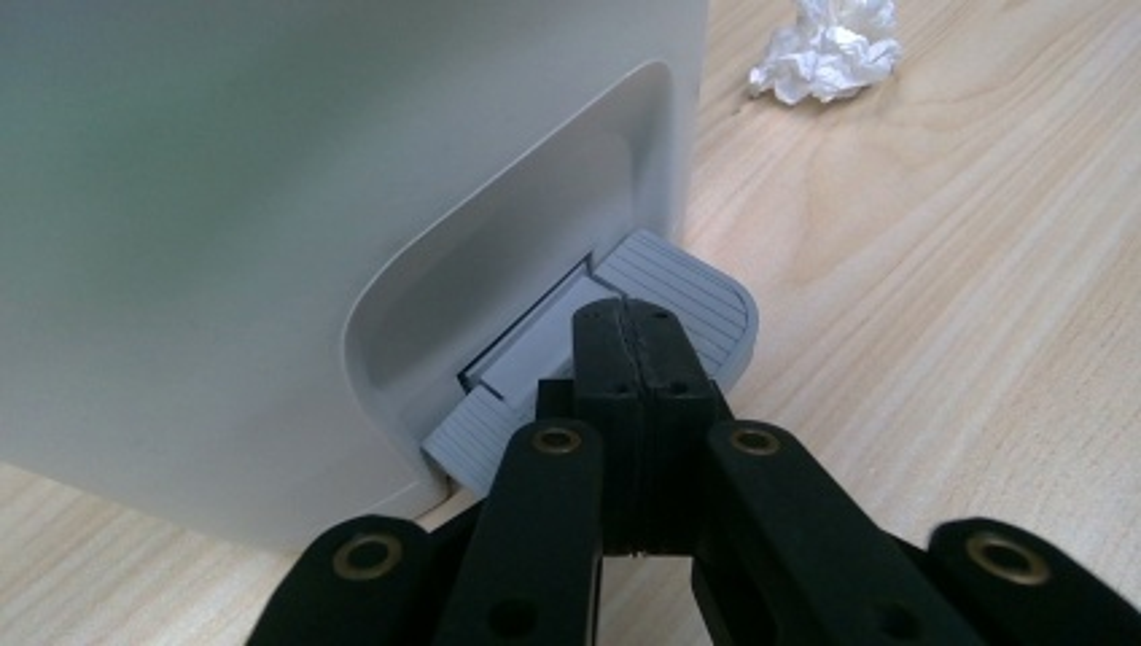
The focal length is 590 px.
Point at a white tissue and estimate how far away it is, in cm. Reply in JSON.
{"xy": [832, 55], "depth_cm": 18.5}
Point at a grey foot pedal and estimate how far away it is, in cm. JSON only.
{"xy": [647, 270], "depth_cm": 12.2}
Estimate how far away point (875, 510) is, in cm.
12.2
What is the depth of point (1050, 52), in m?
0.198
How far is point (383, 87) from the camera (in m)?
0.064
